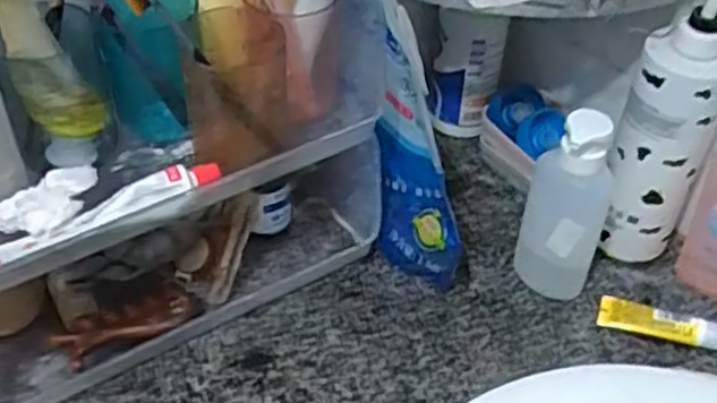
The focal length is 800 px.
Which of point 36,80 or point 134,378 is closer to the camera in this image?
point 36,80

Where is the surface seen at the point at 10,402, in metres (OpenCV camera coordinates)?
(-0.245, 0.142, 0.569)

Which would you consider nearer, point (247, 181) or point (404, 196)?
point (247, 181)

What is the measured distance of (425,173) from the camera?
0.66m

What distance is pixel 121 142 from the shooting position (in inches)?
22.62

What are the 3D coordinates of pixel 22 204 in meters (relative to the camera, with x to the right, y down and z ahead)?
(-0.214, 0.002, 0.512)

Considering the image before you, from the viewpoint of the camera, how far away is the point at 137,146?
1.944ft

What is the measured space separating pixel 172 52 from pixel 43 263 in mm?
167

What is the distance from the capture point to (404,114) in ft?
2.03

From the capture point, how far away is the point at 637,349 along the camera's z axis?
0.62m

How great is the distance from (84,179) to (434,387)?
292mm

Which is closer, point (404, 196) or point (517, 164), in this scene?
point (404, 196)

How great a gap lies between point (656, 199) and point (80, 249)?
1.437ft

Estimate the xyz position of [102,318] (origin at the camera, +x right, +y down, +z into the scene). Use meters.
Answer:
(-0.190, 0.087, 0.598)

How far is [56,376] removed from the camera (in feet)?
1.89

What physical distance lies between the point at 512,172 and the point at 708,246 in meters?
0.19

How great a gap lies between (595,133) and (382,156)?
171 millimetres

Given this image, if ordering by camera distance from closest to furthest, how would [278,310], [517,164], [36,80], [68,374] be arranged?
[36,80], [68,374], [278,310], [517,164]

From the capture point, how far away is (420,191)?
0.65 metres

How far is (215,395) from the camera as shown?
0.59m

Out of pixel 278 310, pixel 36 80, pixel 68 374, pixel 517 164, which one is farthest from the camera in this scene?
pixel 517 164

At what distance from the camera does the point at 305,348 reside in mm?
616

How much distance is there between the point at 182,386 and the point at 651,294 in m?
0.39
